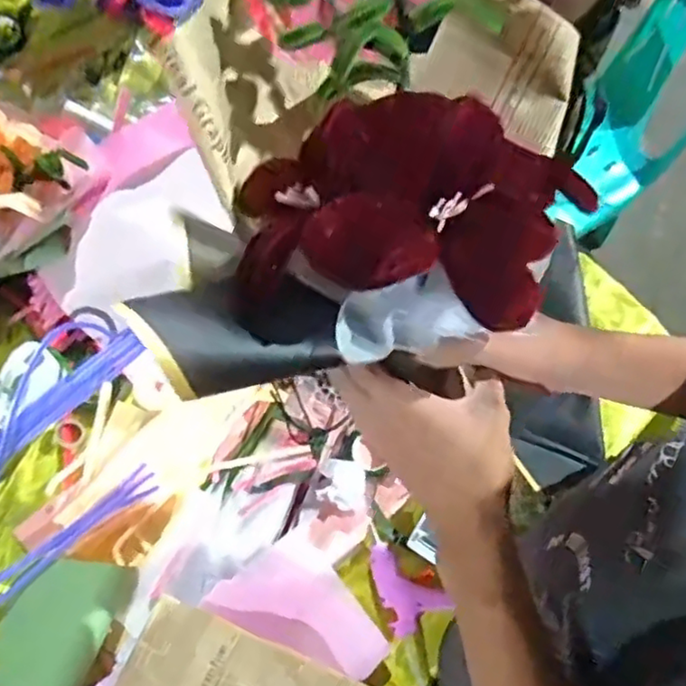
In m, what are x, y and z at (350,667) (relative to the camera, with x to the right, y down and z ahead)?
(0.008, 0.353, 0.668)

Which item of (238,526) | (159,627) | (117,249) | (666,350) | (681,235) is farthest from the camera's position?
(681,235)

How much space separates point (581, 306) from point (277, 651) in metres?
0.540

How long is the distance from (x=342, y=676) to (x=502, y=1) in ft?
2.054

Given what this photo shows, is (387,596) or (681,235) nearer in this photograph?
(387,596)

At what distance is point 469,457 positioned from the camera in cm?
40.9

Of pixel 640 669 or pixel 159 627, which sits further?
pixel 159 627

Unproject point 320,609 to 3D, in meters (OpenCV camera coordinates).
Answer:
(-0.025, 0.294, 0.686)

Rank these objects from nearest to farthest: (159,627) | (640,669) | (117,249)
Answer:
(640,669) → (159,627) → (117,249)

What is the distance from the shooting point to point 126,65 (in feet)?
3.152

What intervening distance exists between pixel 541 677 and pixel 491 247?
0.249 metres

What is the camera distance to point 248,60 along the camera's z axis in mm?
407

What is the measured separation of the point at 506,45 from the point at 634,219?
1.533 m

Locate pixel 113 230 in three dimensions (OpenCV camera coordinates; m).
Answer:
(-0.282, -0.134, 0.841)

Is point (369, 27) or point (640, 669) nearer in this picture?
point (640, 669)

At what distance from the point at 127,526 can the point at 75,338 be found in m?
0.243

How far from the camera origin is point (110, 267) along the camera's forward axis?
848 millimetres

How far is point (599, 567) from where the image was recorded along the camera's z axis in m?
0.390

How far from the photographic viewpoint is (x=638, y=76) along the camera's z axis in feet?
4.474

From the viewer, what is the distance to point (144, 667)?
643 mm

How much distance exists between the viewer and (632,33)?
1.300 meters

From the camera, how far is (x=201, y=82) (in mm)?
343

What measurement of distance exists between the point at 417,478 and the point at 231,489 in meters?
0.385
